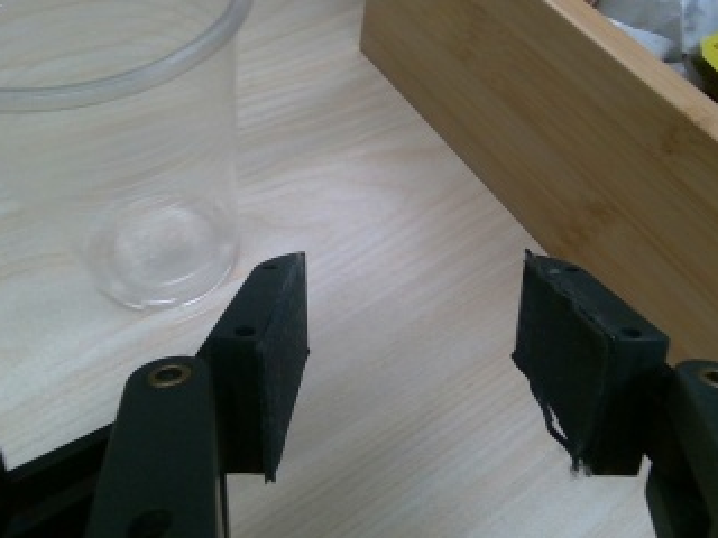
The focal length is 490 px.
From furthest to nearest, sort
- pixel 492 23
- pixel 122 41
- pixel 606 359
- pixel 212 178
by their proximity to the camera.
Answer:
1. pixel 122 41
2. pixel 492 23
3. pixel 212 178
4. pixel 606 359

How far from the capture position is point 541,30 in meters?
0.149

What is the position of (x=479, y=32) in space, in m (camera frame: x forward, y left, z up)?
(0.171, -0.043, 0.084)

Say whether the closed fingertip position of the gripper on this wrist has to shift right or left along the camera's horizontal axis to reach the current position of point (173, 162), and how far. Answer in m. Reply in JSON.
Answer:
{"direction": "left", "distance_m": 0.052}

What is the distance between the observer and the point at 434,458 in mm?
144

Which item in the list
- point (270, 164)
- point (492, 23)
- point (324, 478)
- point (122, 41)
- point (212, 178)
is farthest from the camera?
point (122, 41)

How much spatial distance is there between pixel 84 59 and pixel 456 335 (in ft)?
0.648

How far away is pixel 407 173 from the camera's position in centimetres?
20.2

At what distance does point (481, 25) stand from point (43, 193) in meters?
0.146

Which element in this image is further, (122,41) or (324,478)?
(122,41)

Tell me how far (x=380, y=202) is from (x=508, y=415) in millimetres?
91

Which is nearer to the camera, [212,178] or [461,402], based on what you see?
[212,178]

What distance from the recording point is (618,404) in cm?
7.3

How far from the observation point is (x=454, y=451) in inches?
5.75

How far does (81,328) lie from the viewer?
0.505 ft

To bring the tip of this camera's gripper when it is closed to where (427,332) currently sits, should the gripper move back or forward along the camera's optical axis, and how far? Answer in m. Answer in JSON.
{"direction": "forward", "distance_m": 0.052}

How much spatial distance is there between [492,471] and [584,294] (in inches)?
3.24

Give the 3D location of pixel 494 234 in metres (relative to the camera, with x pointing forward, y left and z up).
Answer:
(0.190, -0.054, 0.014)

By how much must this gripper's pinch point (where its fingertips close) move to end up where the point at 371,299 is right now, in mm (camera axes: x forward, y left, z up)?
(57, 9, -3)

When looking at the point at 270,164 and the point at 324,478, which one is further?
the point at 270,164

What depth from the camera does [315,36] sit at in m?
0.242

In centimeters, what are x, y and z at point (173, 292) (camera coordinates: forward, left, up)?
(15.2, 5.7, -0.7)

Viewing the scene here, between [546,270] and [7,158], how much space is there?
101mm

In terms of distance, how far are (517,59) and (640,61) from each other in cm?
4.1

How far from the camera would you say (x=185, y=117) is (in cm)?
9.4

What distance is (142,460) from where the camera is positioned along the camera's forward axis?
2.19 inches

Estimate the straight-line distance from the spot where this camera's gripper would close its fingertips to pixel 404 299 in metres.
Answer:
0.058
